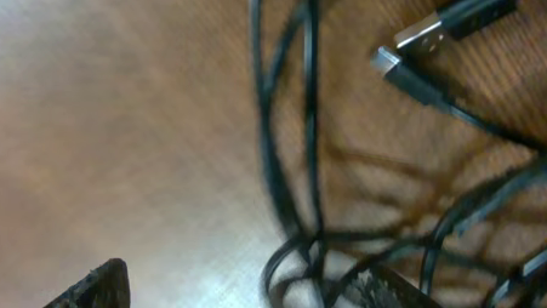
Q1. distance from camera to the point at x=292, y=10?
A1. 12.2 cm

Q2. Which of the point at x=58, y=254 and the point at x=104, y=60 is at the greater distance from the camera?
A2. the point at x=58, y=254

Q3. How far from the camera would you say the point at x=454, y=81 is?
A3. 12.6 cm

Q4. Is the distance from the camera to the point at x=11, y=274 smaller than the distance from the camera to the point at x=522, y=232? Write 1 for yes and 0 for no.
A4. 0

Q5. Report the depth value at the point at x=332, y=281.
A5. 15.5 cm

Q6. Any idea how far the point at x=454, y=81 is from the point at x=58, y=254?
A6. 16.4 cm

